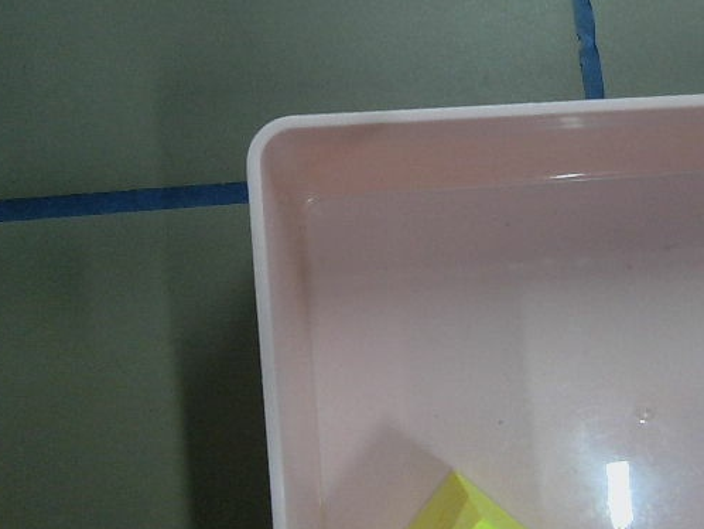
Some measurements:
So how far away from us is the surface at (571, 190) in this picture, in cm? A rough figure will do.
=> 31
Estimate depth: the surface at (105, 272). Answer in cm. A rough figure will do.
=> 31
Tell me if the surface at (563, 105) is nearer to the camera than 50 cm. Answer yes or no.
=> Yes.
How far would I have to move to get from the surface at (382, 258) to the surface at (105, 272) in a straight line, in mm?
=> 126
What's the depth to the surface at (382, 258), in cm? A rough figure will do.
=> 30
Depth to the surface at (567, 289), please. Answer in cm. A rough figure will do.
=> 31
